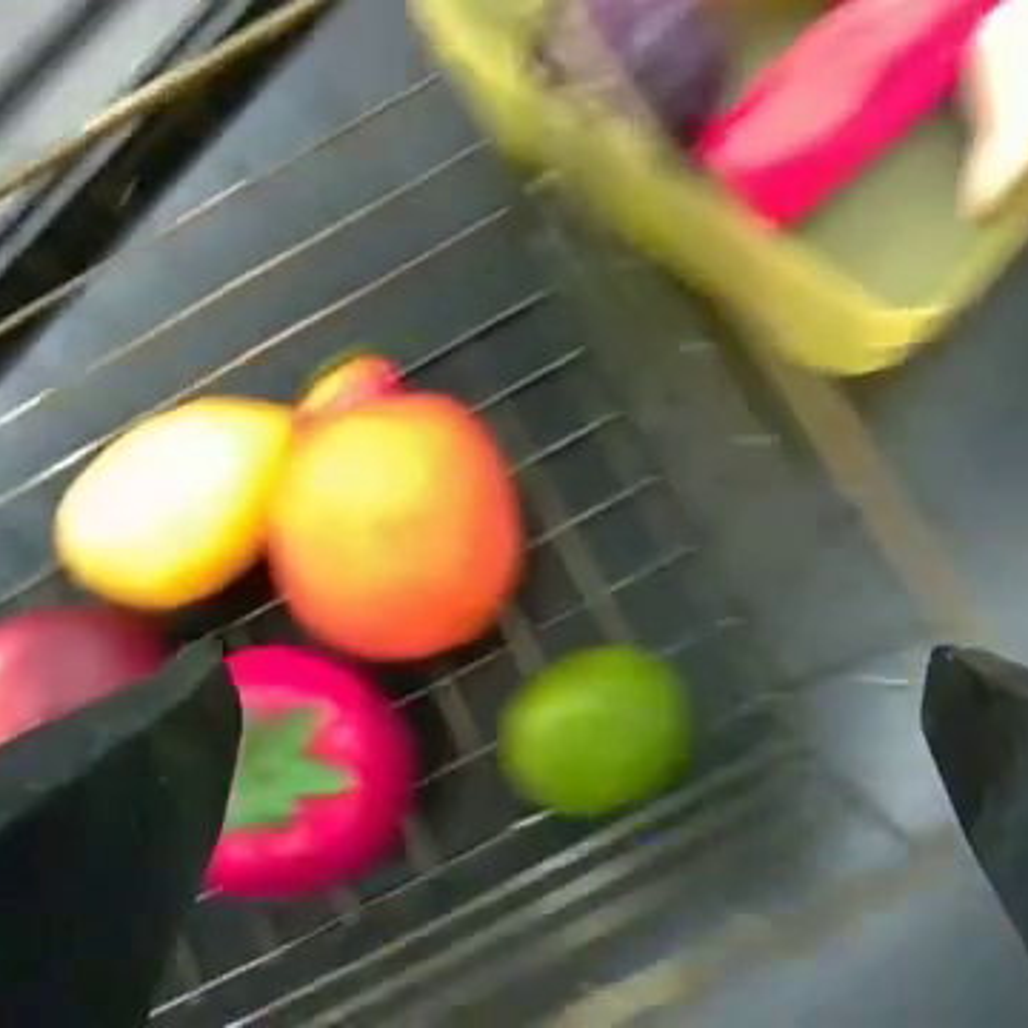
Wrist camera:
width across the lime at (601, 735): 5.4 cm
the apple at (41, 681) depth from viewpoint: 25.0 cm
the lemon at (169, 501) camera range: 26.7 cm
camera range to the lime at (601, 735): 24.6 cm
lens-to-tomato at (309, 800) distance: 23.8 cm
